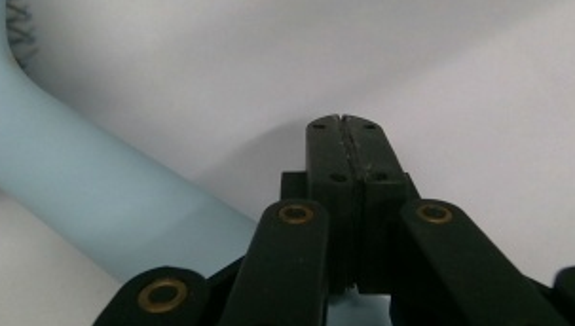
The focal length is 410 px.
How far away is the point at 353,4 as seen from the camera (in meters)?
0.125

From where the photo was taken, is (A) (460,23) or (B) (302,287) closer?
(B) (302,287)

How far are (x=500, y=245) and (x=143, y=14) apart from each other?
12.3 cm

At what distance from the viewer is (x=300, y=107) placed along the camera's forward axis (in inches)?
4.67

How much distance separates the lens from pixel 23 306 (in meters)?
0.107

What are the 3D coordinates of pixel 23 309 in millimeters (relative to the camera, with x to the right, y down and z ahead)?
(-65, 36, 107)

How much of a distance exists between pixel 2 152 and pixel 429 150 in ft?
0.341

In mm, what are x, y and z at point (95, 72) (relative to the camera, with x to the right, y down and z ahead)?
(-54, -25, 118)

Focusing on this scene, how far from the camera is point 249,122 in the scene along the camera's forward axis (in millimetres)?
117

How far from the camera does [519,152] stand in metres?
0.119

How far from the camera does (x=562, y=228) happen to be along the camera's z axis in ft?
0.378

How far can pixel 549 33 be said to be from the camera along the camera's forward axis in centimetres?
12.6

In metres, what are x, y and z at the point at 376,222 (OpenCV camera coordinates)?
(0.015, 0.010, 0.068)

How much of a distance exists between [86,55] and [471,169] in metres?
0.115

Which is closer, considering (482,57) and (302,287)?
(302,287)

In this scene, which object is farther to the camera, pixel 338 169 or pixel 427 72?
pixel 427 72

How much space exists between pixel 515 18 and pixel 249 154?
9.5 centimetres

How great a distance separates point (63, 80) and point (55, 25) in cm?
1.7

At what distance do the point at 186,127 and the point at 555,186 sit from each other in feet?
0.357

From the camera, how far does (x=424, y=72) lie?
122mm

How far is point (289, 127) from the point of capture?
0.118 meters
